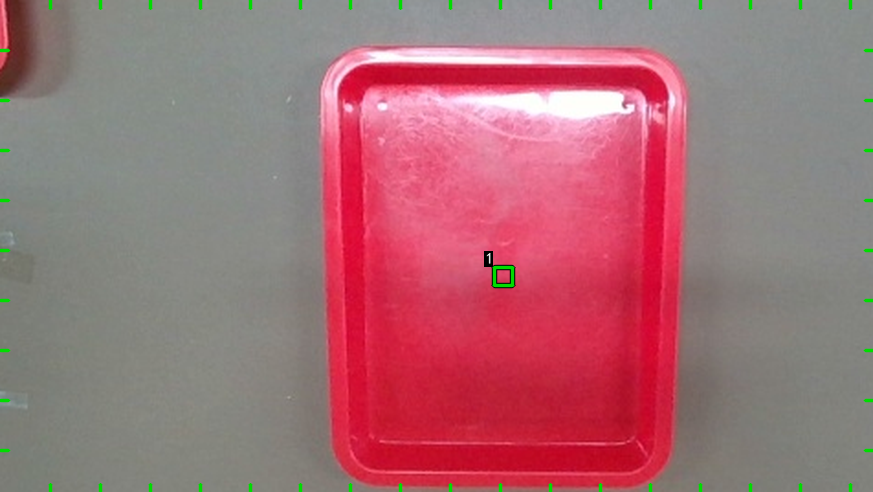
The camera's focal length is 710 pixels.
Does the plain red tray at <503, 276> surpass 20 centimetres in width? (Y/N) Y
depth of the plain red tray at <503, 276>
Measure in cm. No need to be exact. 56
